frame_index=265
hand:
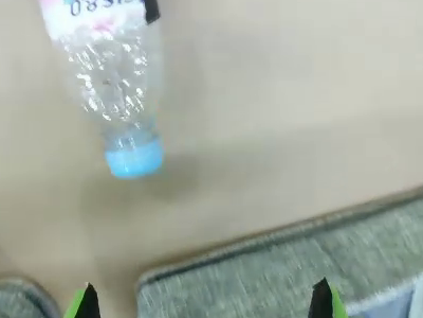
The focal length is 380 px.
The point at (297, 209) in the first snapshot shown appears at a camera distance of 274 mm.
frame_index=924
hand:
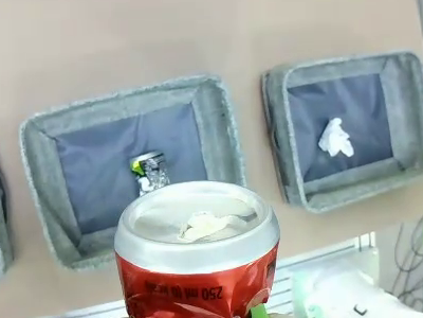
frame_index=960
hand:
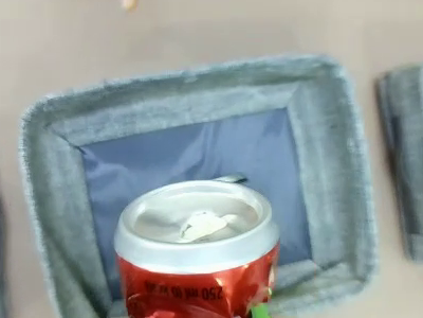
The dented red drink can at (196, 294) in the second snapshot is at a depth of 105 mm.
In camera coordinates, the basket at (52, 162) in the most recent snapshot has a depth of 335 mm.
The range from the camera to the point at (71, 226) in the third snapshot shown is 336 mm.
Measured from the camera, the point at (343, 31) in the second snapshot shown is 645 mm away.
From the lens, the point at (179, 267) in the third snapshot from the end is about 260 mm away.
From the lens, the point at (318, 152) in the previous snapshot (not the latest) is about 641 mm away.
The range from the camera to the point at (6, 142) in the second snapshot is 525 mm.
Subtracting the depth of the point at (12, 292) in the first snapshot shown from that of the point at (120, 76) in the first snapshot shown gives -53 mm.
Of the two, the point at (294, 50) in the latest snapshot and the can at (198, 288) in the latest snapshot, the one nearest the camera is the can at (198, 288) in the latest snapshot.
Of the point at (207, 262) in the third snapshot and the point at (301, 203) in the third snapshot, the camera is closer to the point at (207, 262) in the third snapshot.
